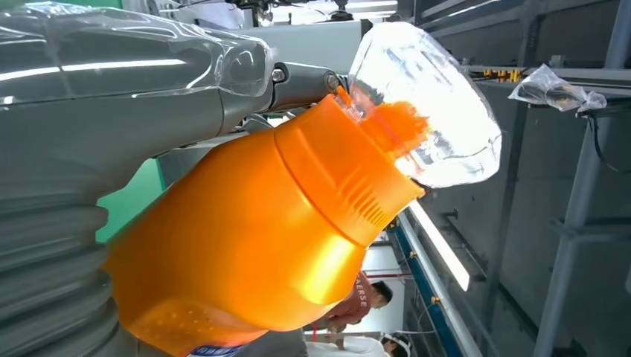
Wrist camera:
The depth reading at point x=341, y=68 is one hundred forty-two centimetres.
